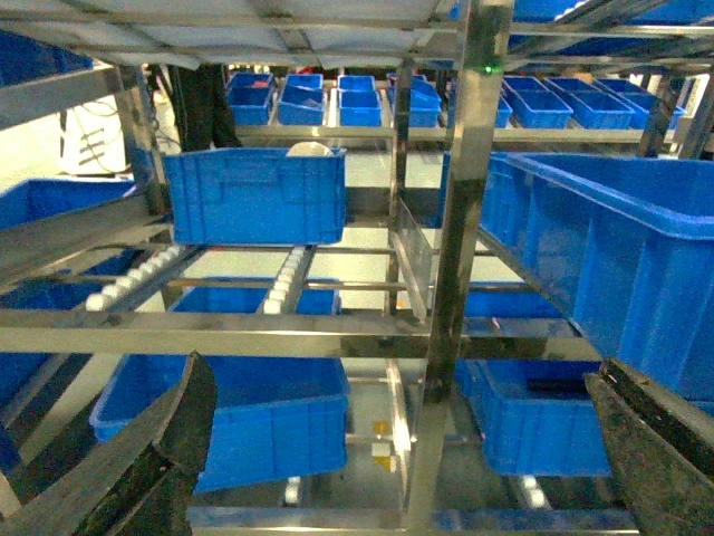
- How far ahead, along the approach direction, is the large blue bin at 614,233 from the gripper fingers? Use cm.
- 33.4 cm
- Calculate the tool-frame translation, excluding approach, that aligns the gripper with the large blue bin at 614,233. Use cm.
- 23.7 cm right and 12.0 cm down
